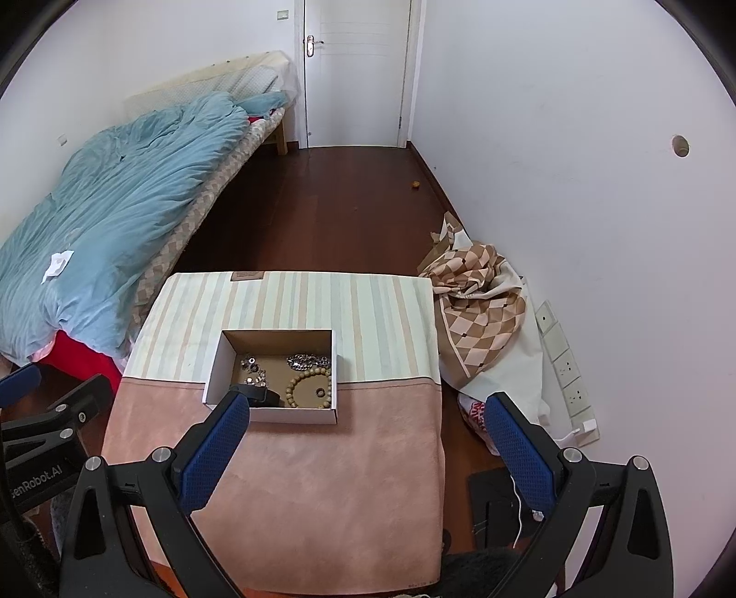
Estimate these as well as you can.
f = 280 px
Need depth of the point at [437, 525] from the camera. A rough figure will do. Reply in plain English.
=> The camera is separated from the point at [437, 525] by 30 centimetres.
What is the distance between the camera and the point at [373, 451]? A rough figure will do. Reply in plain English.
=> Seen from the camera, the point at [373, 451] lies at a depth of 37 centimetres.
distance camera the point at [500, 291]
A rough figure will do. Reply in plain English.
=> The distance from the camera to the point at [500, 291] is 78 centimetres.
